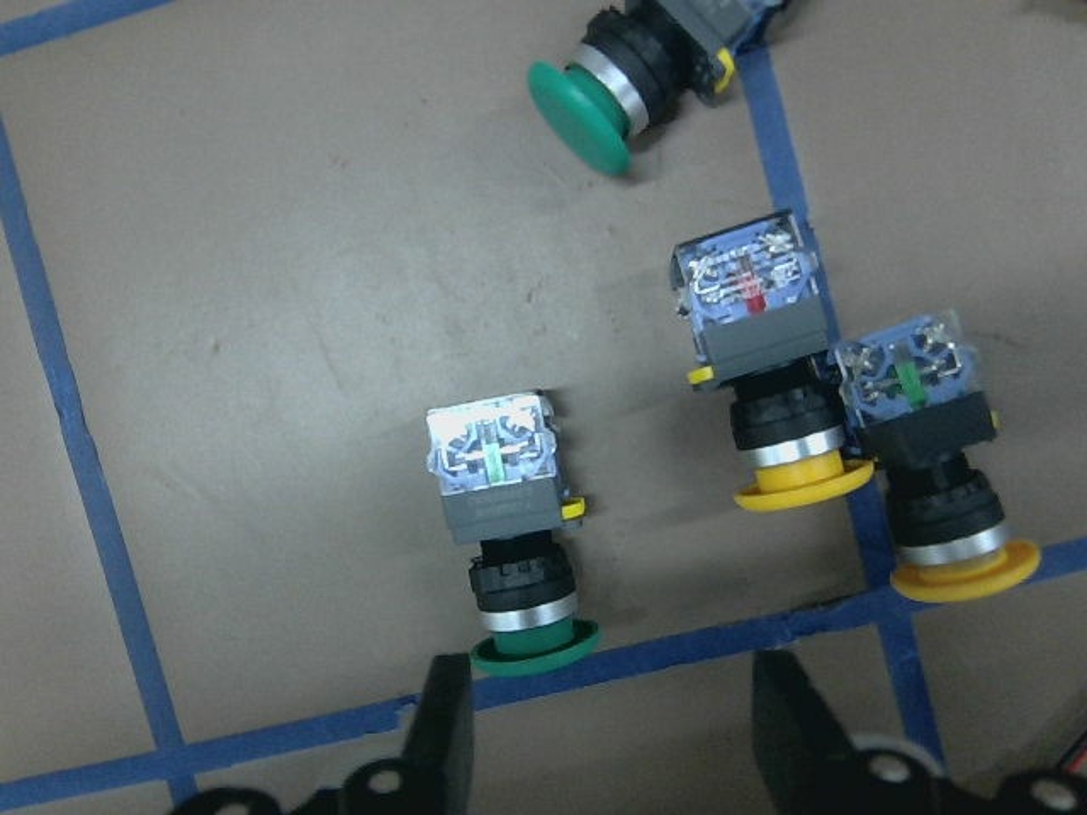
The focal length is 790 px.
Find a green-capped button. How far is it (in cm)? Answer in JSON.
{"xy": [580, 109], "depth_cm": 20.5}
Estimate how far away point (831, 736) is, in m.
0.120
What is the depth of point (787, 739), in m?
0.131
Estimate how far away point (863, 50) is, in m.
0.234
